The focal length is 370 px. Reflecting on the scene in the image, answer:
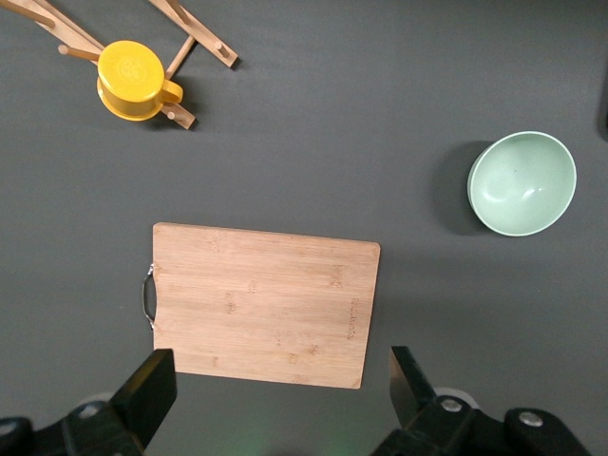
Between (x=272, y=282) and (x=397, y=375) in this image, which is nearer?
(x=397, y=375)

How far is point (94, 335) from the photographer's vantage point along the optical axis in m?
0.59

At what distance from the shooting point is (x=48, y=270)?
56.5cm

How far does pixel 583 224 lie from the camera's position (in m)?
0.54

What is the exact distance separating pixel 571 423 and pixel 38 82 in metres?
0.97

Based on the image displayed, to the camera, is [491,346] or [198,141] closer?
[198,141]

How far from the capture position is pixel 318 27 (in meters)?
0.49

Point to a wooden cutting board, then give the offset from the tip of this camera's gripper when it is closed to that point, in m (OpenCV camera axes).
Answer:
(261, 303), offset (-0.058, 0.046, 0.395)

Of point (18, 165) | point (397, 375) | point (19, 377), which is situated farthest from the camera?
point (19, 377)

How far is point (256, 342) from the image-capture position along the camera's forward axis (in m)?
0.57

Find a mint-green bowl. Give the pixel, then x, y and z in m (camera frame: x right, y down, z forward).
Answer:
(522, 182), at (0.303, -0.069, 0.512)

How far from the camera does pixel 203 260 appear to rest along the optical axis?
0.55 metres

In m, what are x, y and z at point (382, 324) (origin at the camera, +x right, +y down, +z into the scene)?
(0.118, 0.144, 0.574)

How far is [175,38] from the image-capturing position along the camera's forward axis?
49.1 cm

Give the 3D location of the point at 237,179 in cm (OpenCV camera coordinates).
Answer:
(-10.1, -7.6, 53.1)

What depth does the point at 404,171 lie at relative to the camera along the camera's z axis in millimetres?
525

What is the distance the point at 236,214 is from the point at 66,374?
0.40 m

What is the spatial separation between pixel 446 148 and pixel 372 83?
13.8 cm

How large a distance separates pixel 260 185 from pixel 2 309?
46.1cm
